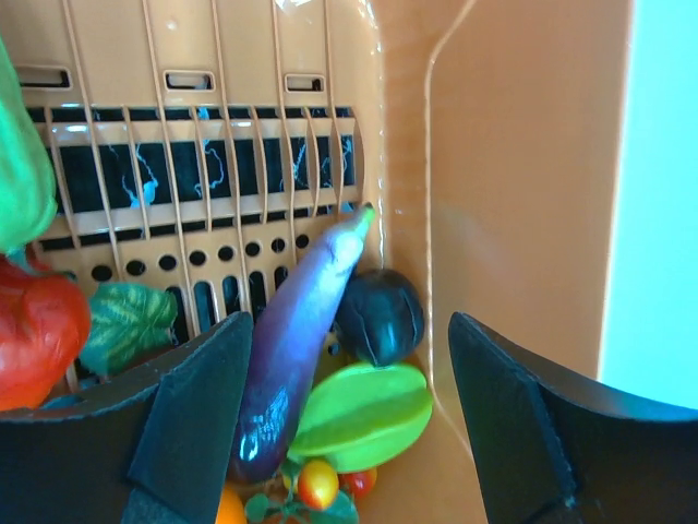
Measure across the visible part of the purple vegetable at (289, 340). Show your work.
Real size ≈ 14.9 cm
Edges: (237, 482), (331, 227)
Size in the image = √((331 − 237)² + (482 − 227)²) = 272 px
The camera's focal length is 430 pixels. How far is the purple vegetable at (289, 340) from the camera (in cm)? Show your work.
Distance from the camera = focal length × real size ÷ size in the image = 430 × 14.9 ÷ 272 = 23.6 cm
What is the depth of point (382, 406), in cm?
26.4
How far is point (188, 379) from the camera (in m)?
0.09
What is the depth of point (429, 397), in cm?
28.2
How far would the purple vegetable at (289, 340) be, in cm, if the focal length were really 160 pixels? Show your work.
Distance from the camera = focal length × real size ÷ size in the image = 160 × 14.9 ÷ 272 = 8.8 cm
